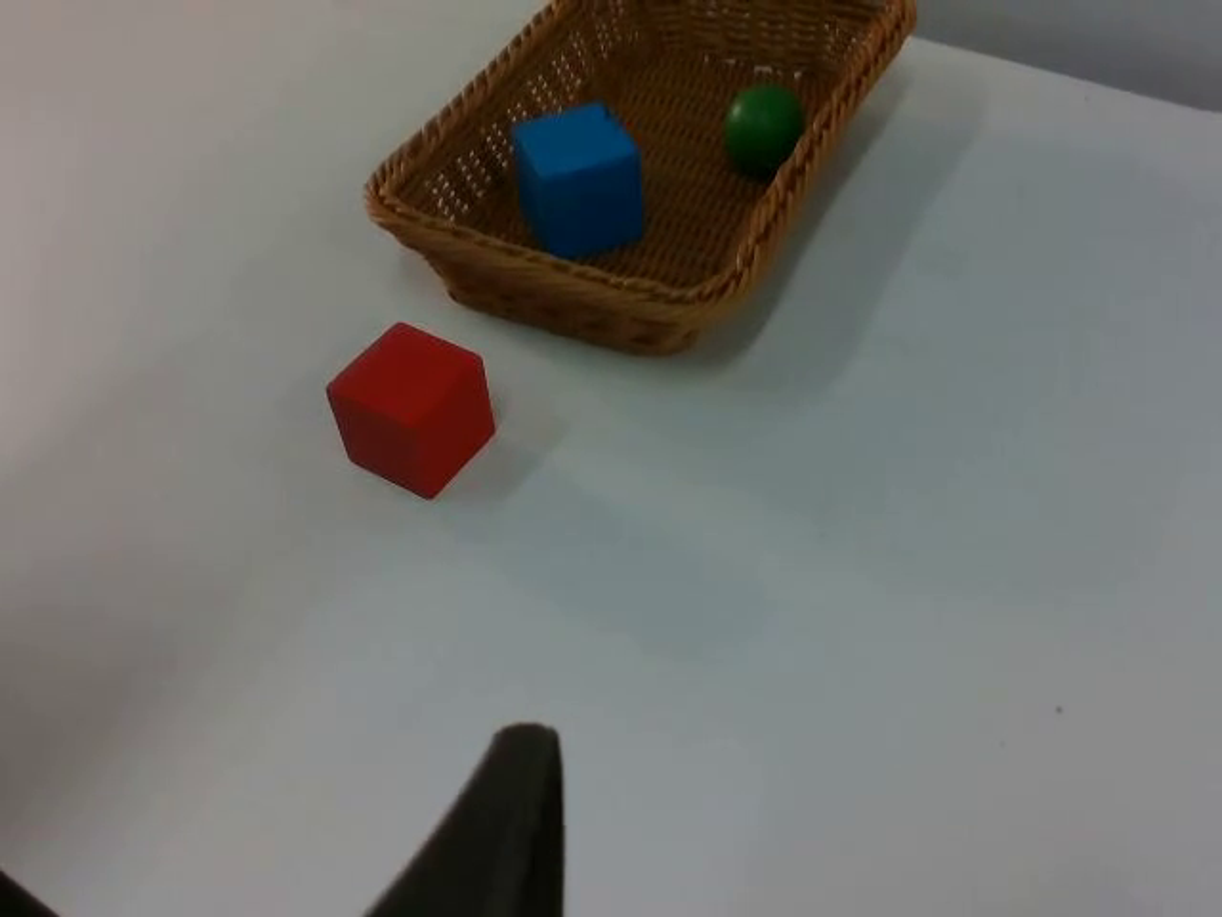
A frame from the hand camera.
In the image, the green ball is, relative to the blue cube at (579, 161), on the right.
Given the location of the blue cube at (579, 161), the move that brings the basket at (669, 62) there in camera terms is 5 cm to the left, 10 cm down and 16 cm back.
